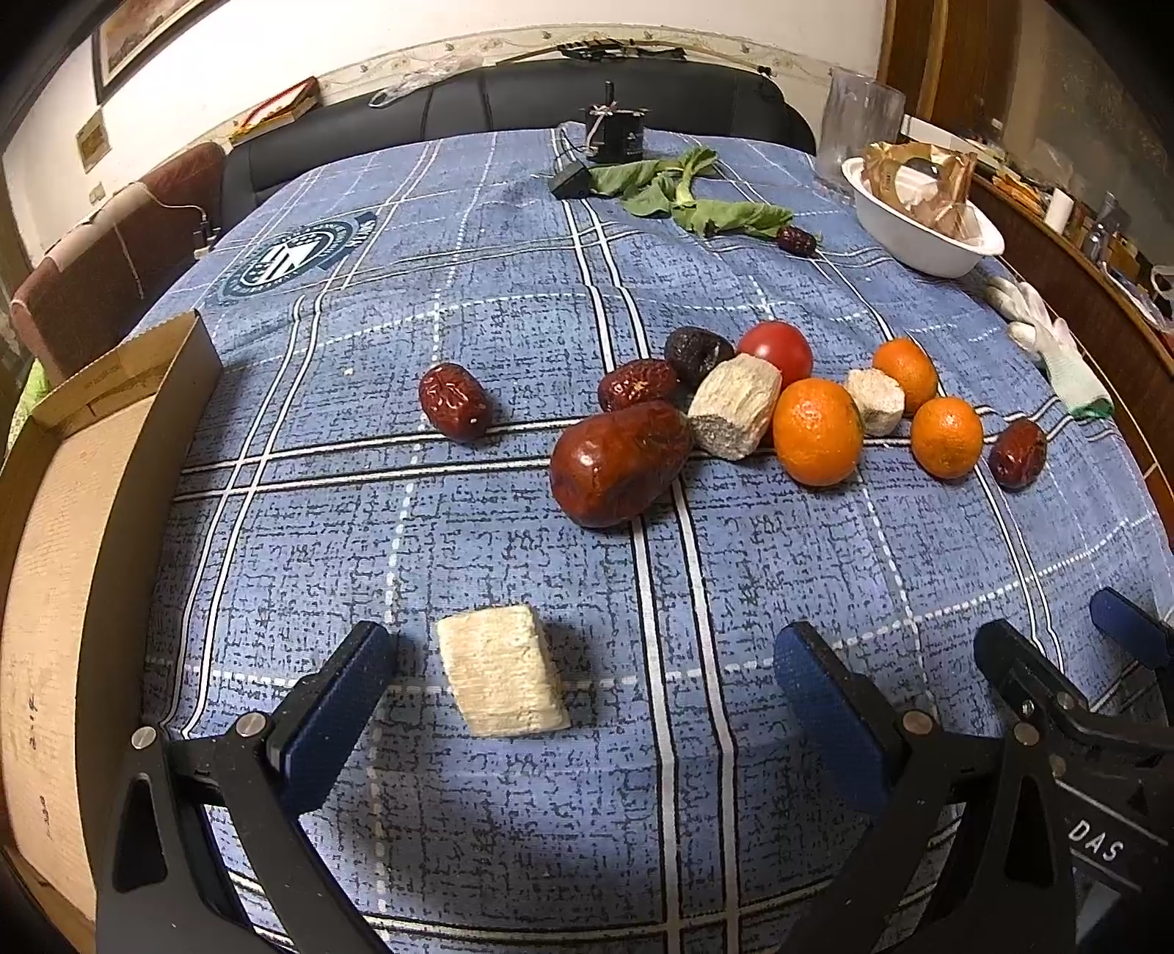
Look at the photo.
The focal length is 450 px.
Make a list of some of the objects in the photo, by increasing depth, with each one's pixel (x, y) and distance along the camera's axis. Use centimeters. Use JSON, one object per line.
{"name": "beige rectangular block", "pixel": [502, 674], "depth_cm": 8.5}
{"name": "large brown date", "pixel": [606, 470], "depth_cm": 11.7}
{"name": "small orange", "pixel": [818, 431], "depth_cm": 12.2}
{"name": "small orange", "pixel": [946, 433], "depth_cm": 12.6}
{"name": "beige rectangular block", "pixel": [730, 412], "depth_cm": 13.0}
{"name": "large brown date", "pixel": [453, 400], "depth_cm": 14.1}
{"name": "dried red date", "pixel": [635, 381], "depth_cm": 14.4}
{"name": "red tomato", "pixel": [781, 344], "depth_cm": 14.6}
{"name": "small orange", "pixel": [902, 359], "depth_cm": 14.8}
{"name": "white plastic bowl", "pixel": [918, 246], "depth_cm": 22.6}
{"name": "green leafy vegetable", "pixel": [651, 187], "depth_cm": 27.2}
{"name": "black electric motor", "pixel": [615, 135], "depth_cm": 32.5}

